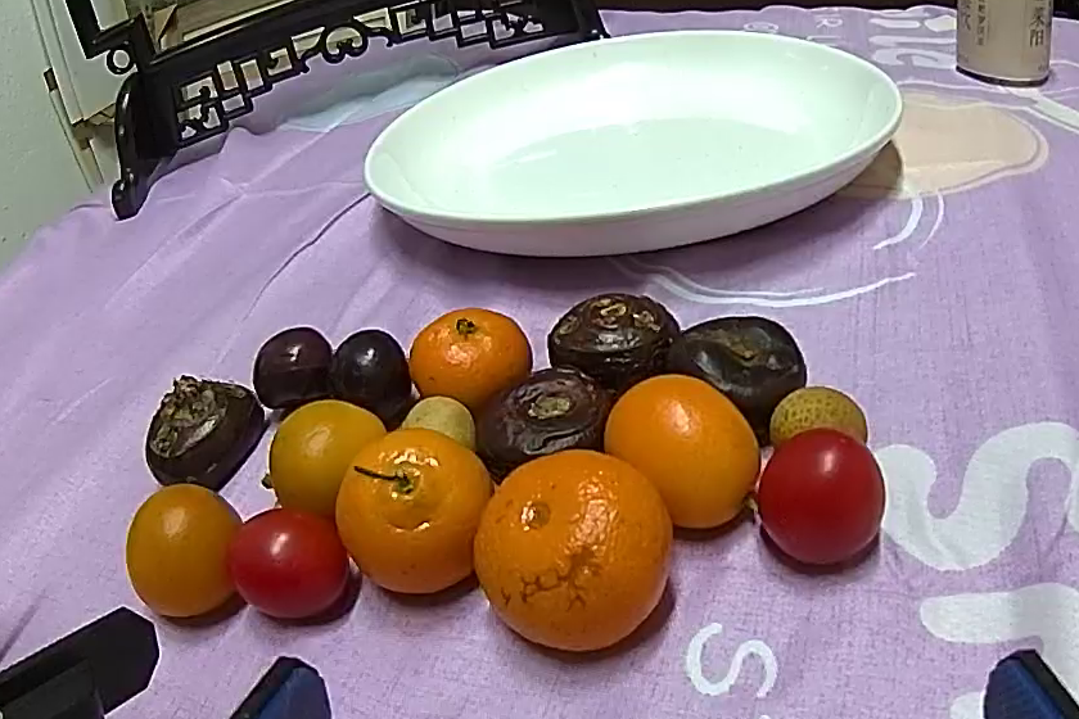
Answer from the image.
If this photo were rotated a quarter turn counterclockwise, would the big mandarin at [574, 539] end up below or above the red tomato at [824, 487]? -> below
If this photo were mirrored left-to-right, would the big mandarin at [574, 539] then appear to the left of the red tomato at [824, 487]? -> no
